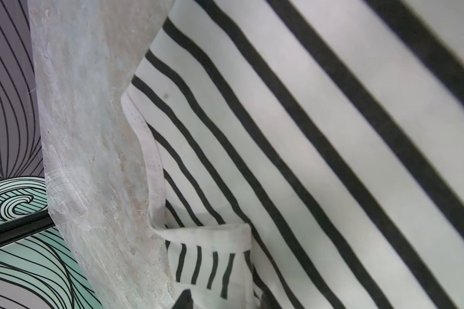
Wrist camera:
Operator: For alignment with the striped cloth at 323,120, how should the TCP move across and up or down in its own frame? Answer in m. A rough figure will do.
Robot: It's 0.04 m right and 0.07 m up in the gripper's frame.
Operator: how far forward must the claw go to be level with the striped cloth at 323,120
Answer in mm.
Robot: Roughly 16 mm.
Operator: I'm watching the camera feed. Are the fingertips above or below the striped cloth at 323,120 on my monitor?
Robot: In the image, the fingertips are below the striped cloth at 323,120.
